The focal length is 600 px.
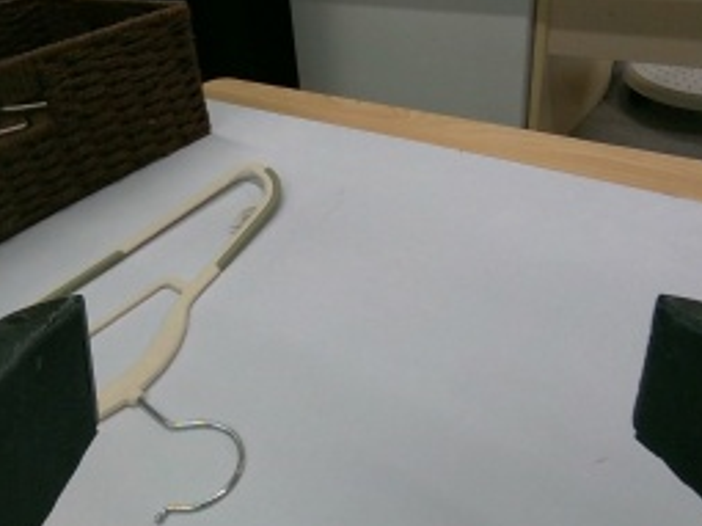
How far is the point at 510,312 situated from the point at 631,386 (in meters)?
0.07

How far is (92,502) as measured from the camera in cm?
25.3

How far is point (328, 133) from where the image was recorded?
53.8 cm

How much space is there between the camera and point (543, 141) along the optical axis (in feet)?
1.70

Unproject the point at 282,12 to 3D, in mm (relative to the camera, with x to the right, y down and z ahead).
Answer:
(-181, -651, 1562)

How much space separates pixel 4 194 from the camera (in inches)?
16.83

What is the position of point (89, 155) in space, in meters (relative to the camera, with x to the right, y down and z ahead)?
(-0.213, -0.088, 0.475)

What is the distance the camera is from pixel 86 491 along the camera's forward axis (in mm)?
258

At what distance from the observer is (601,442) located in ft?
0.84

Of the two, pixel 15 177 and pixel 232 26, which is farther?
pixel 232 26

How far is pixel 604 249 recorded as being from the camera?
363mm

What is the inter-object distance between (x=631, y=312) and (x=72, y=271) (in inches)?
13.71

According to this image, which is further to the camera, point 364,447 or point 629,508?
point 364,447

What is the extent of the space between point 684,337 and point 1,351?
91mm

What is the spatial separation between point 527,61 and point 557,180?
46.14 inches

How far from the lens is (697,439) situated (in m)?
0.09

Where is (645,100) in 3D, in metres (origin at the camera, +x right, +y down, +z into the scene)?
(0.904, -0.500, 1.920)

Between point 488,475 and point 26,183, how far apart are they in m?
0.39

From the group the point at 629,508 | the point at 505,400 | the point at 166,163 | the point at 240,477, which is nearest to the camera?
the point at 629,508

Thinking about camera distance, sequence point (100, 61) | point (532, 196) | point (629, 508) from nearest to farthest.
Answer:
point (629, 508), point (532, 196), point (100, 61)

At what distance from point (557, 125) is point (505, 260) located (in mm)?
1455

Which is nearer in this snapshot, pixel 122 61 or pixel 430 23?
pixel 122 61

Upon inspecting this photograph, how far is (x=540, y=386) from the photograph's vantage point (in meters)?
0.28
